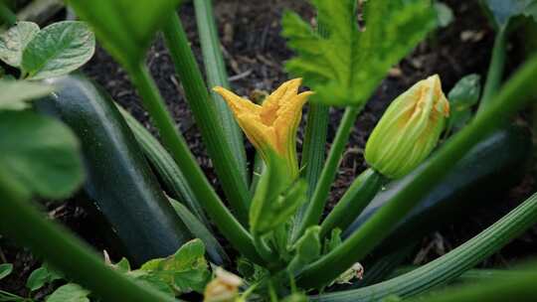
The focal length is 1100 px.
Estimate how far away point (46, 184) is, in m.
0.658
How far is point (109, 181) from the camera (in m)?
1.024
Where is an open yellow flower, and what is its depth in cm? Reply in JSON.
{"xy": [271, 120], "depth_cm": 94.6}
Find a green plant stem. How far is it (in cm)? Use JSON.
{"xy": [313, 144], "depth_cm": 104.9}
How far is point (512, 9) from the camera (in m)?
1.233
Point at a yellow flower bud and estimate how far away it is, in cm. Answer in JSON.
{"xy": [408, 129], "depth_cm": 89.5}
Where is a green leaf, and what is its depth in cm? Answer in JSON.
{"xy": [274, 198], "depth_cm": 81.4}
